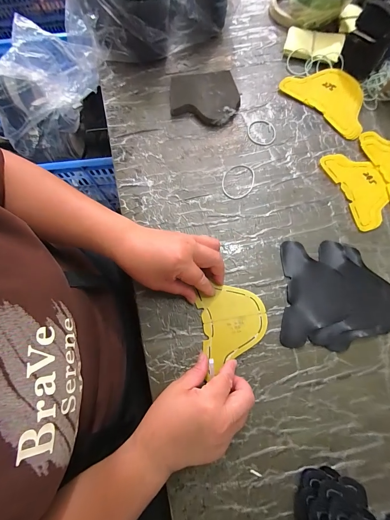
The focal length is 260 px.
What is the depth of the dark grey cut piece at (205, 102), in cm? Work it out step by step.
Edges: (169, 98), (240, 98)
Actual span ~ 11.6 cm
Span in pixels = 240 - 169 = 71 px
Distance from the camera = focal length * actual span / span in pixels = 260 * 11.6 / 71 = 42.5 cm
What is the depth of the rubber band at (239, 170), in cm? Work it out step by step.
Edges: (238, 164), (238, 200)
Actual span ~ 5.4 cm
Span in pixels = 200 - 164 = 36 px
Distance from the camera = focal length * actual span / span in pixels = 260 * 5.4 / 36 = 39.0 cm
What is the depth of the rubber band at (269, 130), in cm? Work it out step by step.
Edges: (247, 133), (276, 133)
Actual span ~ 4.7 cm
Span in pixels = 276 - 247 = 29 px
Distance from the camera = focal length * actual span / span in pixels = 260 * 4.7 / 29 = 42.1 cm
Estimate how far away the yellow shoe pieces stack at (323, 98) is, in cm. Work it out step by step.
Edges: (283, 78), (360, 134)
Actual span ~ 15.9 cm
Span in pixels = sqrt((360 - 283)**2 + (134 - 78)**2) = 95 px
Distance from the camera = focal length * actual span / span in pixels = 260 * 15.9 / 95 = 43.5 cm
